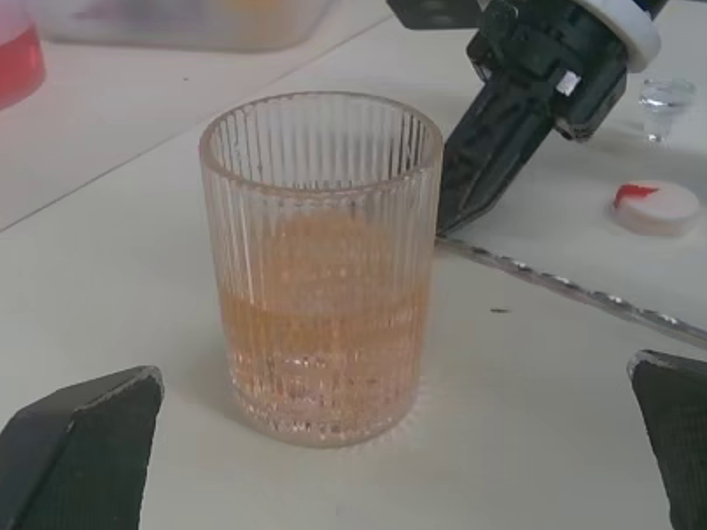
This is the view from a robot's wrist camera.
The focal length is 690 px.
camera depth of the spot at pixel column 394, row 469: 21.9 cm.
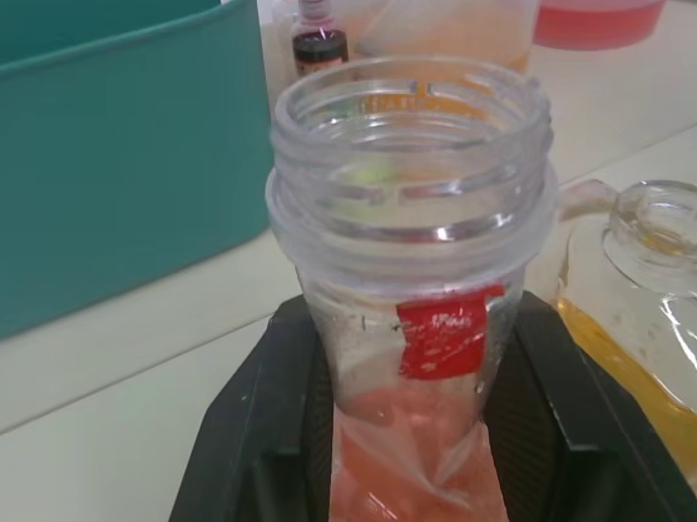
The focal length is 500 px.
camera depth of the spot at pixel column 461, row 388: 6.9 cm.
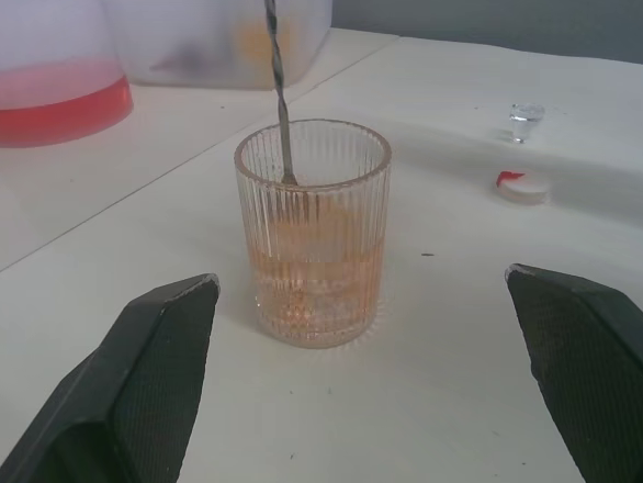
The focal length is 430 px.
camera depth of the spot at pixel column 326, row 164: 21.5 cm.
